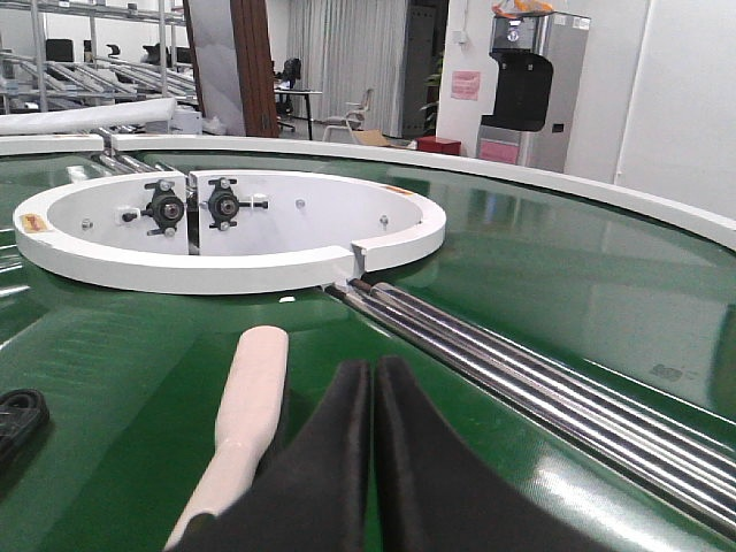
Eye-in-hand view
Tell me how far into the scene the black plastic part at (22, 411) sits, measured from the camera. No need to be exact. 15in
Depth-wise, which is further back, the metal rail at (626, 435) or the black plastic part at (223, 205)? the black plastic part
